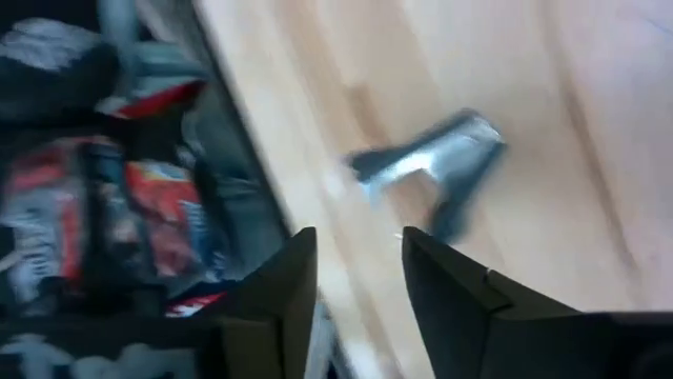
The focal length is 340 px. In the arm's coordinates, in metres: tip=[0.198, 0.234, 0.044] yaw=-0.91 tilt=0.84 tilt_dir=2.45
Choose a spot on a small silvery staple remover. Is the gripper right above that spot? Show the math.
Small silvery staple remover: pixel (431, 167)
Where the gripper would land: (445, 197)
Gap right in the image ≈ -0.006 m
Gap up in the image ≈ 0.012 m
Image right, in the arm's axes = (cos(yaw), sin(yaw)) = (cos(-0.91), sin(-0.91)) = (0.614, -0.790)
Image up, in the arm's axes = (-sin(yaw), cos(yaw)) = (0.790, 0.614)
Move = gap right × image right + gap up × image up = -0.006 × (0.614, -0.790) + 0.012 × (0.790, 0.614) = (0.006, 0.012) m
New position = tip + move = (0.198, 0.234) + (0.006, 0.012) = (0.204, 0.246) m
Length of the move = √(0.006² + 0.012²) = 0.013 m
Lined up (within 0.02 m)? 0.013 < 0.02, so yes
